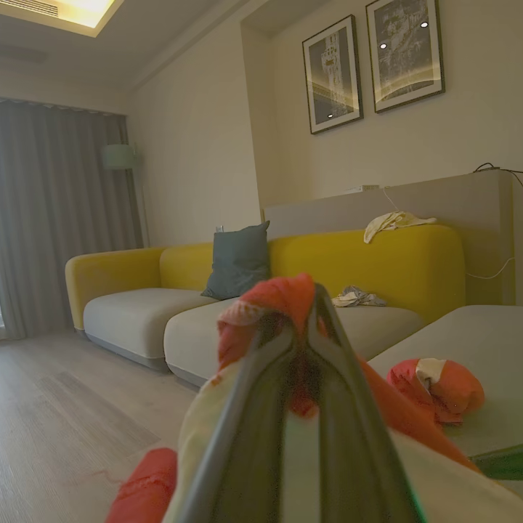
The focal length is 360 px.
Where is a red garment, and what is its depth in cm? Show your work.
Pixel: (436, 382)
Edge pixels: (409, 359), (468, 412)
Size in pixels = sqrt((468 - 409)^2 + (412 - 359)^2) = 79 px
Physical size: about 12.0 cm
Depth = focal length * physical size / size in pixels = 360 * 12.0 / 79 = 54.7 cm
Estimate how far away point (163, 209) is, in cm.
324.6
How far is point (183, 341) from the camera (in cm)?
157.1
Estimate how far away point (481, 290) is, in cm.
150.0
